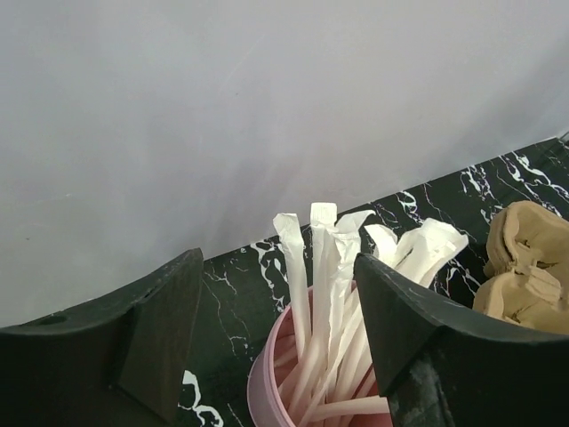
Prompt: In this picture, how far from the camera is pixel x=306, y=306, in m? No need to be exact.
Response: Around 0.21 m.

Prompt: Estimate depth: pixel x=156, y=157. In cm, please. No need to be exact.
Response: Around 22 cm.

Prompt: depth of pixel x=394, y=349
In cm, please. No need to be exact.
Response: Around 10 cm.

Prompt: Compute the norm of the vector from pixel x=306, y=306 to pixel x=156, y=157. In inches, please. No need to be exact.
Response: Around 5 in.

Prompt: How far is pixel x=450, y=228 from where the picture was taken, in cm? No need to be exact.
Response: Around 18 cm.

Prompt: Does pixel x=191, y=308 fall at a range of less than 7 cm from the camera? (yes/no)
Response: No.

